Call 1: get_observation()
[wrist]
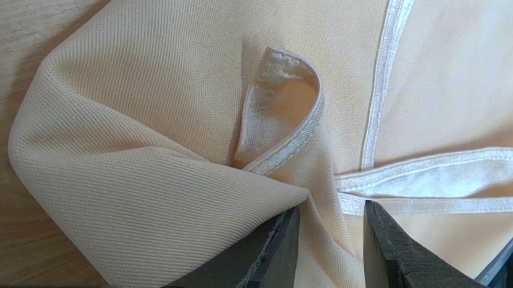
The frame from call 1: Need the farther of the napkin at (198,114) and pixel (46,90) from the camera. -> It would be the napkin at (198,114).
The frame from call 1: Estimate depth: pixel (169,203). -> That's 4.7 inches.
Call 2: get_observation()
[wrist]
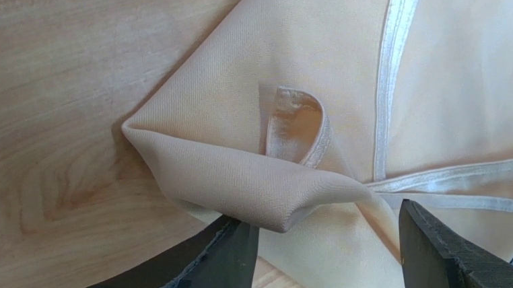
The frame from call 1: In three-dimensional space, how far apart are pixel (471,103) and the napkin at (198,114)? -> It comes to 6.6 inches.
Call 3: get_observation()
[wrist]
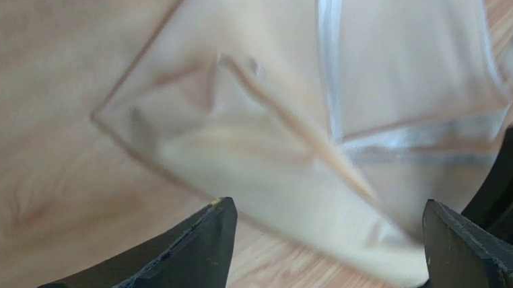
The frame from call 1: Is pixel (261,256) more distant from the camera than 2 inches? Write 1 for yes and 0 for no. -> 1
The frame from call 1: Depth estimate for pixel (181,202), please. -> The depth is 4.7 inches.
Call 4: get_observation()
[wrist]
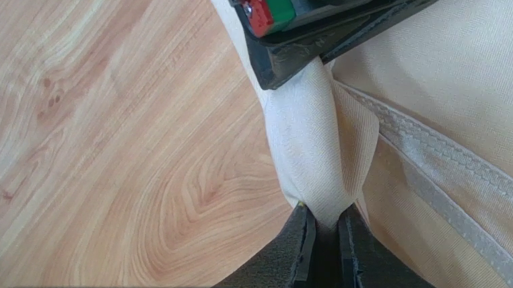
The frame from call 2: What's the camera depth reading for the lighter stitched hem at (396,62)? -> Close to 8.0 inches.
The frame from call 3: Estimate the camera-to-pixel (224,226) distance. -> Pixel (224,226) sits about 5.4 inches away.
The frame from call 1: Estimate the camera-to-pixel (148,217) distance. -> Depth: 4.6 inches.
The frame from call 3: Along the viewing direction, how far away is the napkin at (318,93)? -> I'd say 9.3 inches.
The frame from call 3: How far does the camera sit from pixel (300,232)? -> The depth is 9.2 inches.
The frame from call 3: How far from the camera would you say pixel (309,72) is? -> 9.1 inches.
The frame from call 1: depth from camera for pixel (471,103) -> Pixel (471,103) sits about 8.9 inches away.
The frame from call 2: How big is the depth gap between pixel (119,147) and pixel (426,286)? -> My estimate is 1.9 inches.
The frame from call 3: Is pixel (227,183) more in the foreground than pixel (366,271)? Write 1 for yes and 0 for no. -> 1
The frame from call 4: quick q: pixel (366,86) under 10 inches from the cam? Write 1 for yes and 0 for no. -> 1
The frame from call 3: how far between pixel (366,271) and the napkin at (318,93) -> approx 4.3 inches
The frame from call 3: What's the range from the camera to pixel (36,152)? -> Approximately 6.9 inches.
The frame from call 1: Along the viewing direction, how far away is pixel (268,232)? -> Its depth is about 4.3 inches.
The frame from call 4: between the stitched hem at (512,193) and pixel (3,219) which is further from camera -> I'd go with pixel (3,219).
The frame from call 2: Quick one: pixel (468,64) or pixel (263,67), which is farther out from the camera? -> Pixel (468,64) lies farther out.
